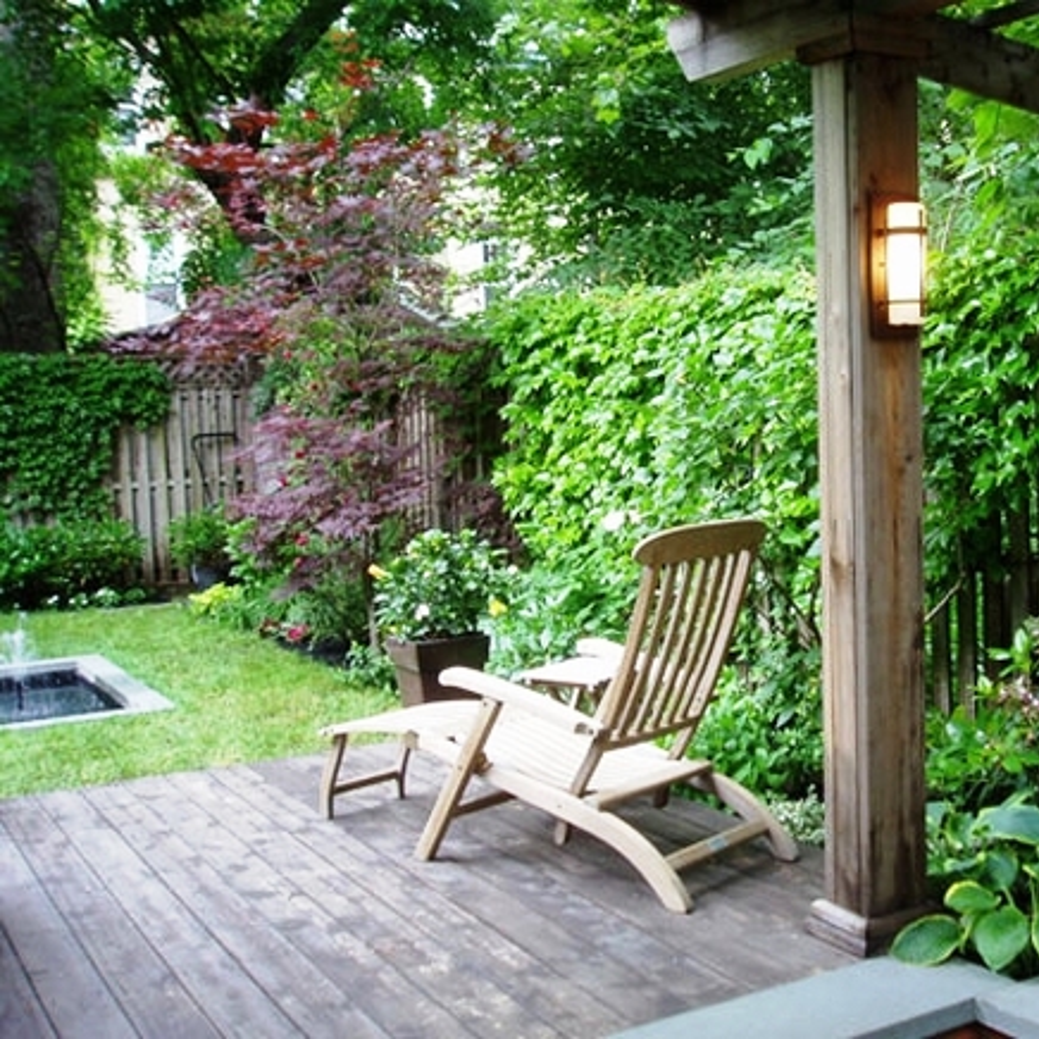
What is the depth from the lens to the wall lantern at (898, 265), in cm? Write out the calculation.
Edges: (898, 198), (898, 332)
Real size parallel to the image plane ~ 30.5 cm
Size in the image = 332 - 198 = 134 px
Focal length ~ 1400 px
Distance from the camera = focal length * real size / size in the image = 1400 * 30.5 / 134 = 318.7 cm
